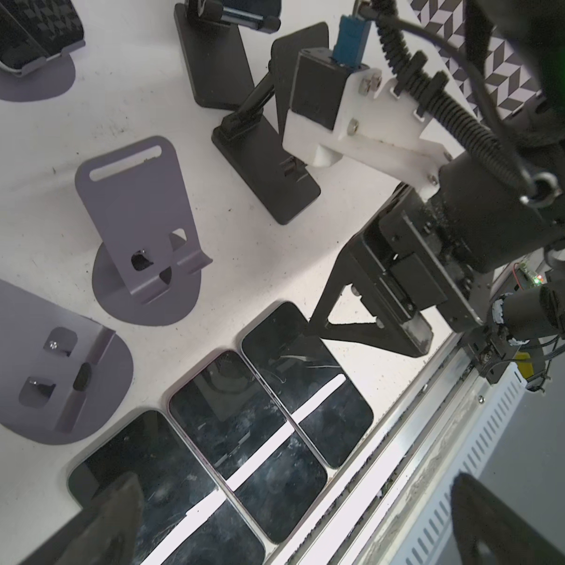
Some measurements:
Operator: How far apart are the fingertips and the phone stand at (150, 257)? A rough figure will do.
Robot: 17 centimetres
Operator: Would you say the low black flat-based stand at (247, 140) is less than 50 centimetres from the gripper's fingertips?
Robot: Yes
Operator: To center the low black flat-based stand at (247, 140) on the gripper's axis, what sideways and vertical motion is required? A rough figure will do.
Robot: 4 centimetres left / 8 centimetres up
